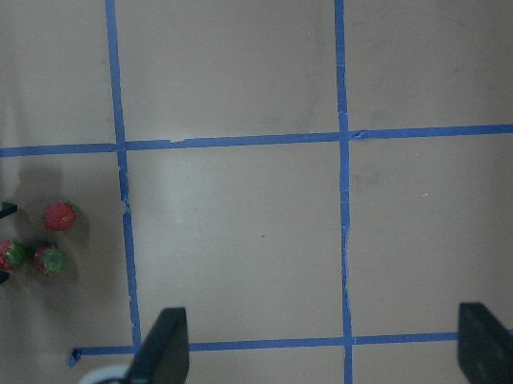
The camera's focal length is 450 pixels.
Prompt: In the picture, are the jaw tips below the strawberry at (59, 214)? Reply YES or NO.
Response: YES

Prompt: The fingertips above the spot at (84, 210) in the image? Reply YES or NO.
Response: NO

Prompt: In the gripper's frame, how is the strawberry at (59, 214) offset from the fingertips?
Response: left: 9.9 inches, down: 1.4 inches, forward: 11.8 inches

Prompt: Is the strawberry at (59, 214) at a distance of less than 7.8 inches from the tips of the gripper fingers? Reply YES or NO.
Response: NO

